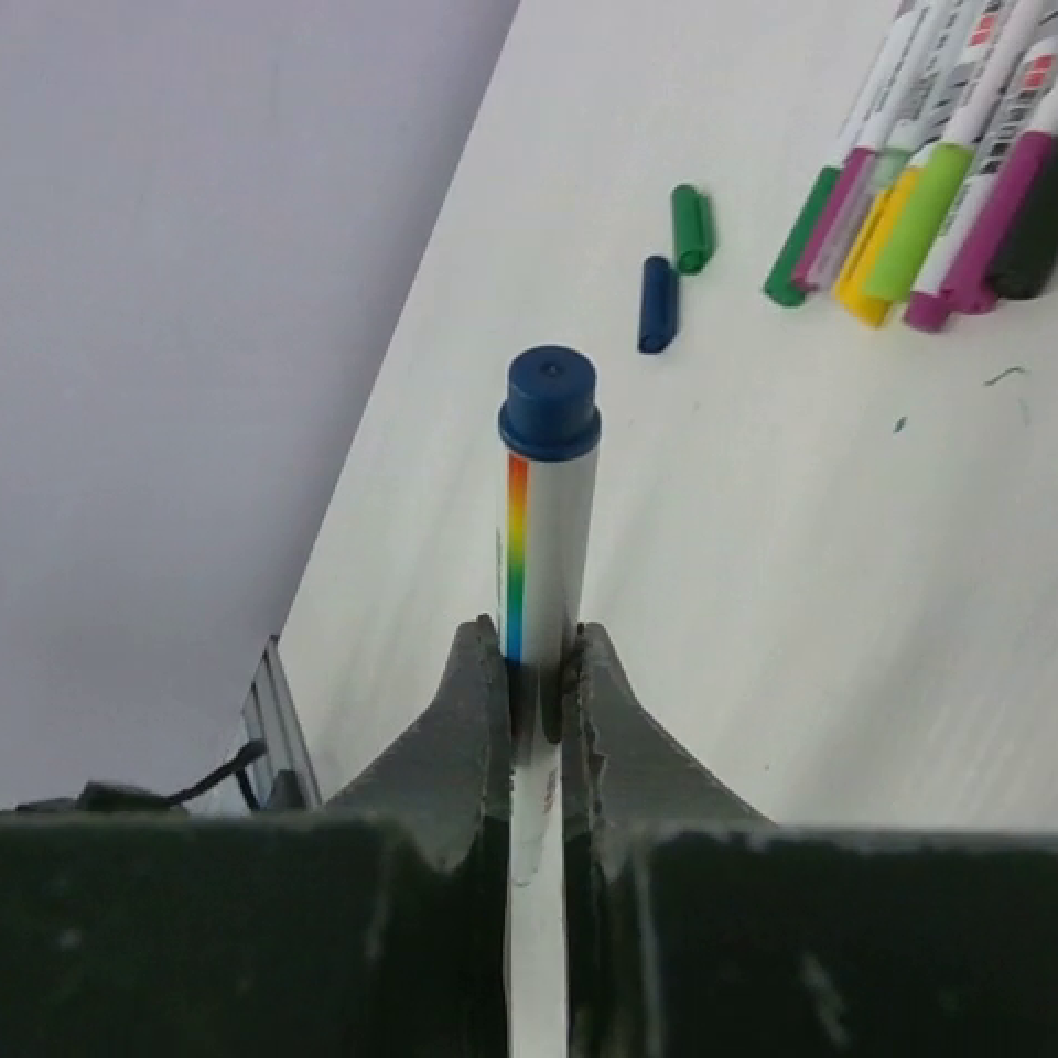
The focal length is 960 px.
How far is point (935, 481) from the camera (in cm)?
22.4
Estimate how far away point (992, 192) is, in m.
0.22
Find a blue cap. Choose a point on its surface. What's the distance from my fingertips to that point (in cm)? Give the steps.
Where the fingertips would meet: at (543, 640), depth ≈ 15.0 cm
Blue cap: at (547, 413), depth ≈ 9.3 cm
Ahead = object depth - fingertip depth = 9.3 - 15.0 = -5.7 cm
Right of the fingertips ≈ 0.1 cm
Down from the fingertips ≈ -2.8 cm
Distance = √(ahead² + right² + down²) = √((-5.7)² + 0.1² + (-2.8)²) = 6.4 cm
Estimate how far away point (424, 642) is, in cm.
49.0
